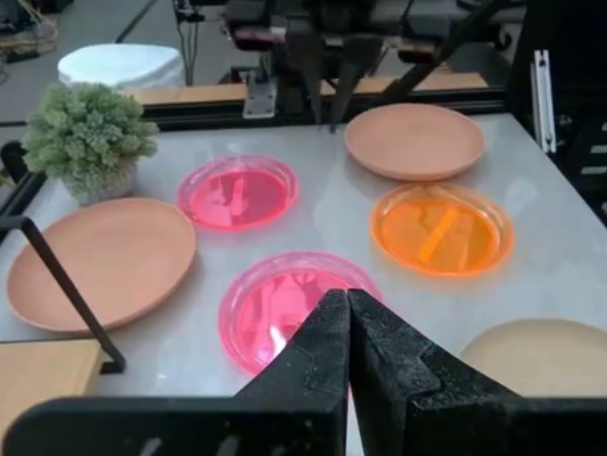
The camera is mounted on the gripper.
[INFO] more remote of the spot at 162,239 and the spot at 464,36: The spot at 464,36
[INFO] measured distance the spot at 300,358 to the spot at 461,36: 68.1 cm
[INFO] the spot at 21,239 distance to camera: 53.3 cm
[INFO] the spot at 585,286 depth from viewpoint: 43.1 cm
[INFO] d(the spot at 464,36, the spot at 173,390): 60.7 cm
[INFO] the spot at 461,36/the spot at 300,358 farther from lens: The spot at 461,36
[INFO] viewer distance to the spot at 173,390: 37.2 cm
